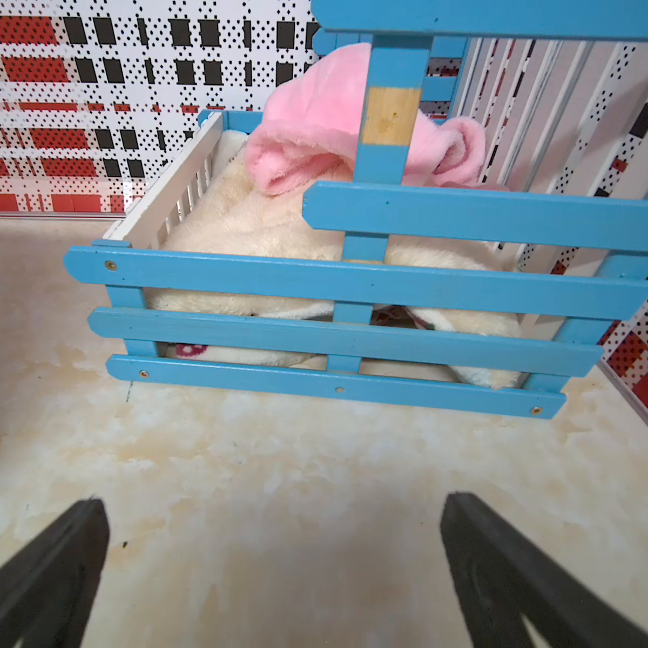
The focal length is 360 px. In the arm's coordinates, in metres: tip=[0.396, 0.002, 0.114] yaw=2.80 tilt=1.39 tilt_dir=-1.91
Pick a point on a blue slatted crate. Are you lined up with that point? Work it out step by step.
Blue slatted crate: at (366, 280)
Where the gripper would land if lowered vertically: (269, 646)
Error right in the image ≈ 0.047 m
Error up in the image ≈ 0.118 m
Image right, in the arm's axes = (cos(yaw), sin(yaw)) = (cos(2.80), sin(2.80)) = (-0.942, 0.335)
Image up, in the arm's axes = (-sin(yaw), cos(yaw)) = (-0.335, -0.942)
Move = error right × image right + error up × image up = 0.047 × (-0.942, 0.335) + 0.118 × (-0.335, -0.942) = (-0.084, -0.095) m
New position = tip + move = (0.396, 0.002) + (-0.084, -0.095) = (0.312, -0.093) m
Length of the move = √((-0.084)² + (-0.095)²) = 0.127 m
Lined up (within 0.02 m)? 0.127 ≥ 0.02, so no
